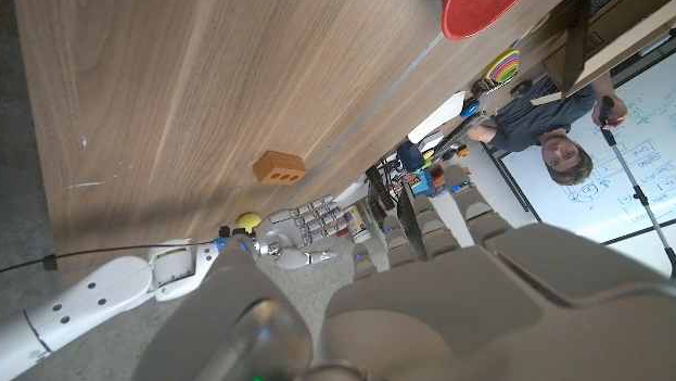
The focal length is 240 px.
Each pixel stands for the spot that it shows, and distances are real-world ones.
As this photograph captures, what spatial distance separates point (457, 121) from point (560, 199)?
4.083 ft

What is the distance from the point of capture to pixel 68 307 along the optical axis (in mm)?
292

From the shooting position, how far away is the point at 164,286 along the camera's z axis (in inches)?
14.23

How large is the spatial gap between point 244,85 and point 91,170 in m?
0.231

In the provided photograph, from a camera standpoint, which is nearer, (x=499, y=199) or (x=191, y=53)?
(x=191, y=53)

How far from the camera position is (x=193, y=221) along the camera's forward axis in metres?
0.579

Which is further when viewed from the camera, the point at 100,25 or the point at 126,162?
the point at 126,162

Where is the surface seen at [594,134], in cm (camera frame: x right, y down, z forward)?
(164.4, -33.0, 153.8)

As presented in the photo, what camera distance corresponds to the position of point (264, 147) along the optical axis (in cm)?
46.1

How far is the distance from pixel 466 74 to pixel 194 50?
589 mm

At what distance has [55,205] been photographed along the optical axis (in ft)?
1.141

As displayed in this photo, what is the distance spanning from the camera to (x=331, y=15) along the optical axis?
30.2 centimetres

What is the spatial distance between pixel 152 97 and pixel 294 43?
6.89 inches

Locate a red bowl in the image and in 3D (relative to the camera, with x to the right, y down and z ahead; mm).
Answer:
(477, 11), at (206, -241, 361)

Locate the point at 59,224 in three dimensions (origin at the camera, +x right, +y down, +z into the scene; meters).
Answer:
(-0.436, 0.049, 0.380)

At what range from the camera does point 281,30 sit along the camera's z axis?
11.37 inches

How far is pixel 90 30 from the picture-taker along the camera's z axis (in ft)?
0.694

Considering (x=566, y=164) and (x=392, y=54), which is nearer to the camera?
(x=392, y=54)
